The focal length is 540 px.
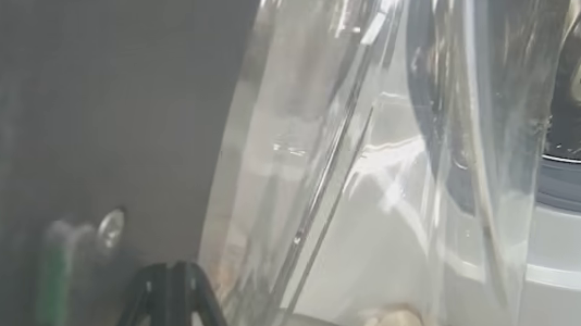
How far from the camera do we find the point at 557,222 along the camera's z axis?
22.27 inches

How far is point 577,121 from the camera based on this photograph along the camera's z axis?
53.0cm

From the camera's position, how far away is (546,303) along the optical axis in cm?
59.3

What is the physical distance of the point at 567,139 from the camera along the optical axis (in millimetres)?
540
